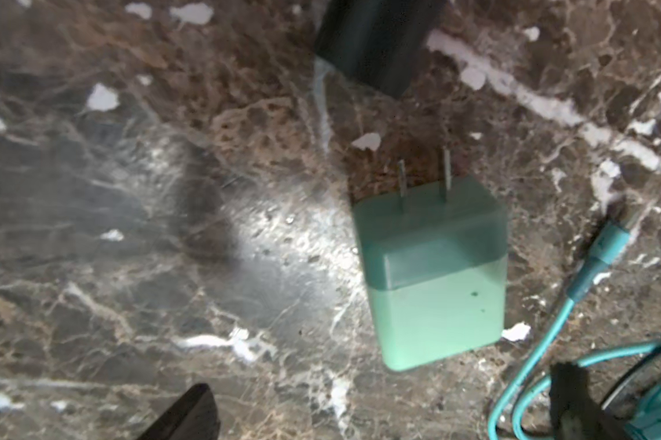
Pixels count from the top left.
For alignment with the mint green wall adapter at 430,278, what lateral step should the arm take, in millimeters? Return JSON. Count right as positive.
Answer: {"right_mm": 13}
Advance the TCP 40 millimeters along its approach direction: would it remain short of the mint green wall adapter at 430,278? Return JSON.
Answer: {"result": false}
